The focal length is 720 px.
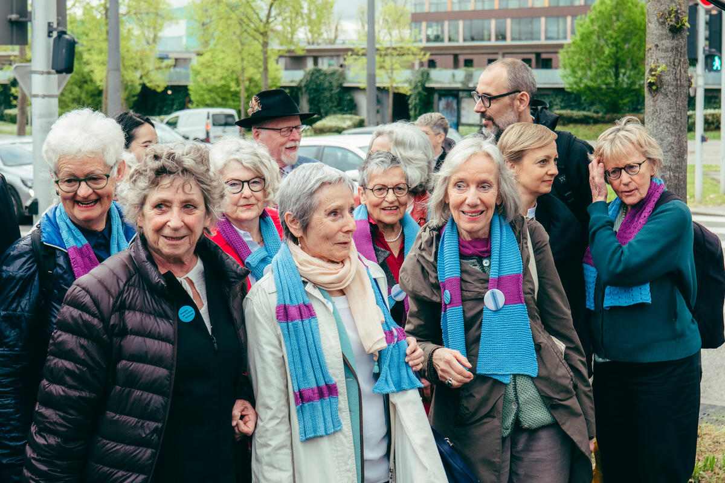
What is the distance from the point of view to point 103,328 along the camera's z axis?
237 cm

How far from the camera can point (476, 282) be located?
3.09 meters

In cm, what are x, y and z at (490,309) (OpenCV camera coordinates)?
(54, 29, 301)

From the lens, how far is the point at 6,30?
25.1 feet

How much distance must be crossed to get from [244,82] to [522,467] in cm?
3623

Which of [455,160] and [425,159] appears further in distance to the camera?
[425,159]

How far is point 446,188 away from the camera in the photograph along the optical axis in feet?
10.8

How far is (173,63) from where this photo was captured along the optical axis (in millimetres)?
42281

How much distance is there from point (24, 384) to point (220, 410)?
756 mm

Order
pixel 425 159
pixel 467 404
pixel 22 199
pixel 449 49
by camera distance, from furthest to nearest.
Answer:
pixel 449 49 > pixel 22 199 > pixel 425 159 > pixel 467 404

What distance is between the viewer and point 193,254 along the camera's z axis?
9.02 ft

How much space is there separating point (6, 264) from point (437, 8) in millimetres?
61984

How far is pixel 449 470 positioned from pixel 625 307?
48.6 inches

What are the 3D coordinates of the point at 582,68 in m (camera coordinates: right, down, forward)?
(12.81, -10.07, 41.69)

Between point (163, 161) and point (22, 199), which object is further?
point (22, 199)

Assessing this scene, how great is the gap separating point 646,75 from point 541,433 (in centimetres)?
306

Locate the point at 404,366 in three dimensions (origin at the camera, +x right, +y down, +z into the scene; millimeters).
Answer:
(167, 498, 2846)

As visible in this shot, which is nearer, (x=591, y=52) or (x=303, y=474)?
(x=303, y=474)

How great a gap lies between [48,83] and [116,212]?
212 inches

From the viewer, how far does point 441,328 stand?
318 cm

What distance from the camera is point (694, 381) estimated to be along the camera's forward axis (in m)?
3.53

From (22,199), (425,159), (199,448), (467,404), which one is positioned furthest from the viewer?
(22,199)

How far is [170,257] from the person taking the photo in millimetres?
2641
